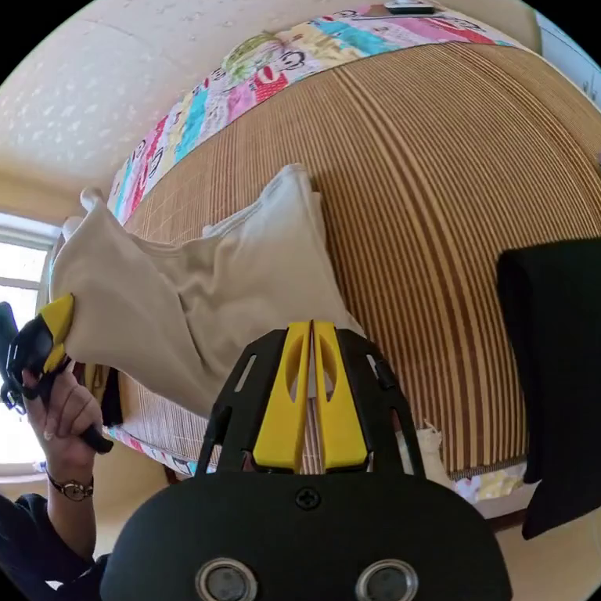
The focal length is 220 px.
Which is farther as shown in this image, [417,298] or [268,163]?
[268,163]

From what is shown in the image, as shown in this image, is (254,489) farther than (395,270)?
No

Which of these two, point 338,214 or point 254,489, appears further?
point 338,214

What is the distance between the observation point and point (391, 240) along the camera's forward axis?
0.255 metres

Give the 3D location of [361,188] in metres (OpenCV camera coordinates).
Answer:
(0.085, -0.160, 0.287)

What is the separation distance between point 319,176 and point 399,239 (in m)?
0.170

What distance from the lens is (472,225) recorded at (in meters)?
0.210

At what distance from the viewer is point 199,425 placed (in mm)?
319

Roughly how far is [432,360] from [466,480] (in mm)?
160

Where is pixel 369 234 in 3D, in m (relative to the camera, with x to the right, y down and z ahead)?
(0.087, -0.086, 0.267)

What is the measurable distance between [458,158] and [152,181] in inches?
41.83

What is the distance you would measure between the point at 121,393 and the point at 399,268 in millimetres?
835

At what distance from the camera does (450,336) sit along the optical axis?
202mm

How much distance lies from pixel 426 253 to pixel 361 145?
0.707 feet

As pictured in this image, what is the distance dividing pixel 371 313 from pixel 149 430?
56.5 cm

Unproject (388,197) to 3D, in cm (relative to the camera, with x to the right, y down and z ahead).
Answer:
(11.6, -14.1, 26.7)

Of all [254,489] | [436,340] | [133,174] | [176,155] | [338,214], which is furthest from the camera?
[133,174]

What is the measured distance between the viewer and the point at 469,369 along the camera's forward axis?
0.606 feet

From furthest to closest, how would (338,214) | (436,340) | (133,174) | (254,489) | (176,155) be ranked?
(133,174) → (176,155) → (338,214) → (436,340) → (254,489)

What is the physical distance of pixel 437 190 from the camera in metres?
0.237

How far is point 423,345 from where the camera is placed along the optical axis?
0.701 ft

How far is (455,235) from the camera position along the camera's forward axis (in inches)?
8.57

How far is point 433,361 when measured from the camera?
20.5 centimetres
